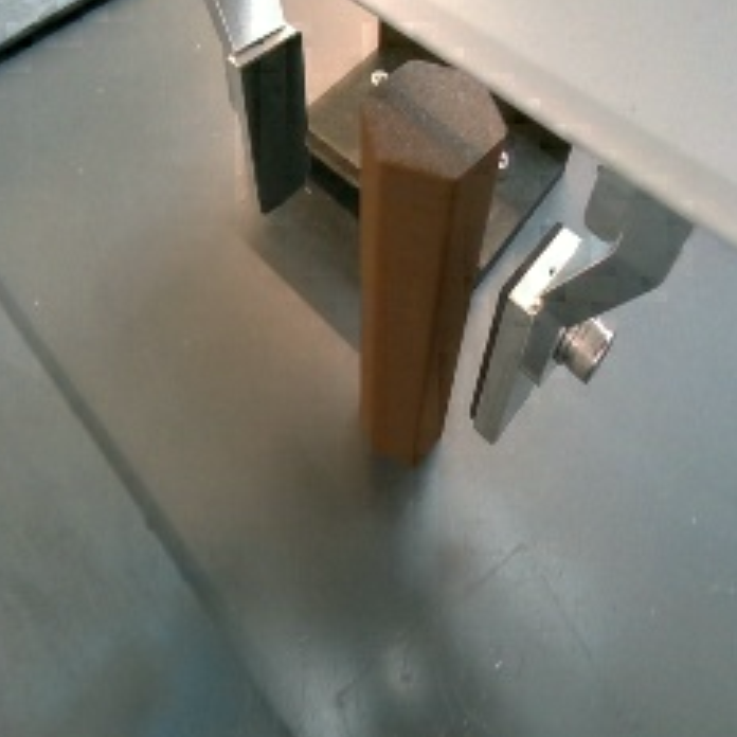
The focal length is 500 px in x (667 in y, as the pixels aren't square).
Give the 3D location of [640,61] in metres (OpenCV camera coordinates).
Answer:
(0.034, -0.029, 0.063)

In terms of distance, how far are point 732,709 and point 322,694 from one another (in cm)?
12.3

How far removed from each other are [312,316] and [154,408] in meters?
0.07

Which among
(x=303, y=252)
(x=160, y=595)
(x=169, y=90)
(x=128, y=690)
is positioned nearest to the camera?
(x=128, y=690)

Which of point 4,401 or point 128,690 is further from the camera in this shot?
point 4,401

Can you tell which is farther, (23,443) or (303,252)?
(303,252)

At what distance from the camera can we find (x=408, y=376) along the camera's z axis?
0.481ft

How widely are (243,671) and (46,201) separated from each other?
208 mm

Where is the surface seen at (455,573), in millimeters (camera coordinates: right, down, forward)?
(29, 52, 167)

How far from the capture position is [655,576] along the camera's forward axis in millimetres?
167

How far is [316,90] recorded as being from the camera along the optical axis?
0.28 meters

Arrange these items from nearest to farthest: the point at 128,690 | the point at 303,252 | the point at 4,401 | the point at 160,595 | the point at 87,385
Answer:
1. the point at 128,690
2. the point at 160,595
3. the point at 4,401
4. the point at 87,385
5. the point at 303,252

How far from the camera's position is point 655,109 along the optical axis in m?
0.06

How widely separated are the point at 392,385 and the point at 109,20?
0.966ft

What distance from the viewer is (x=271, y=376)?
0.655ft

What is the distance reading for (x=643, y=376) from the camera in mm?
201

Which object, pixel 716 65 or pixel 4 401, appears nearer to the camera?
pixel 716 65

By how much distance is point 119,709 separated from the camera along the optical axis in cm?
11.5

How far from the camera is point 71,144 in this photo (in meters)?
0.26

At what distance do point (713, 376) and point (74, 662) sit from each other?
232mm

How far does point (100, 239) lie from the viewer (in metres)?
0.23

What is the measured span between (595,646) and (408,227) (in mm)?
119

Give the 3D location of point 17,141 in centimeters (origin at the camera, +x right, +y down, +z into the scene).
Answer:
(-19.2, -9.3, 26.3)
